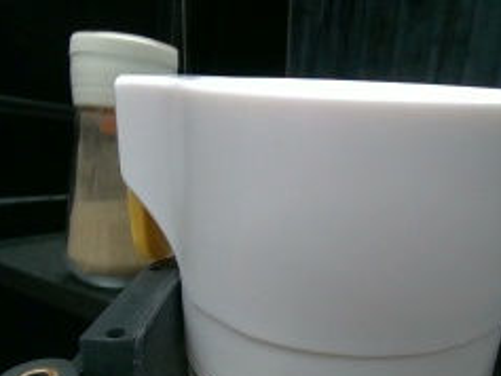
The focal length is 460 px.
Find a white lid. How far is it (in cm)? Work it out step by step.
Pixel: (108, 53)
Opposite edges: (70, 69), (176, 69)
Size in pixels = 176 − 70 = 106 px
Actual size ≈ 5.3 cm
Distance from the camera = focal length × actual size ÷ size in pixels = 460 × 5.3 ÷ 106 = 23.0 cm
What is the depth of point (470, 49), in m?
1.836
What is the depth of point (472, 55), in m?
1.835
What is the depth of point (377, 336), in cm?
6.4
